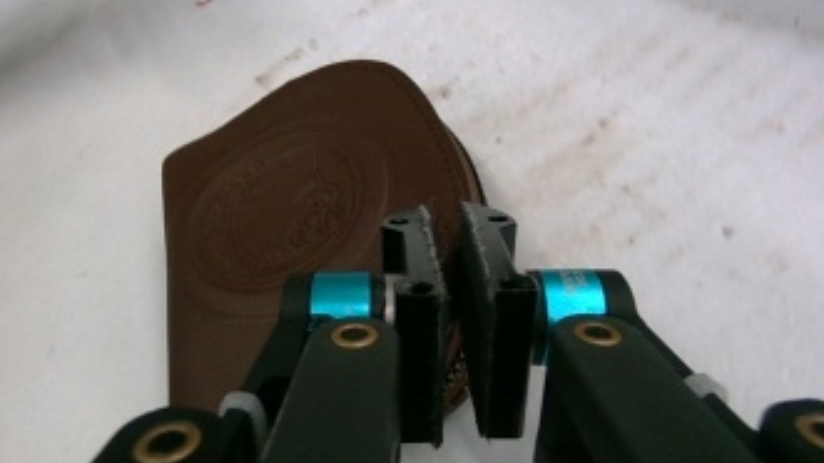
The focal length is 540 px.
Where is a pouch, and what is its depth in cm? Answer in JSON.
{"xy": [297, 232], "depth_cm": 13.5}
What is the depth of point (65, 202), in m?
0.22
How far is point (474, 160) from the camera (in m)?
0.17
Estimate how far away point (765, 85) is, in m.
0.15
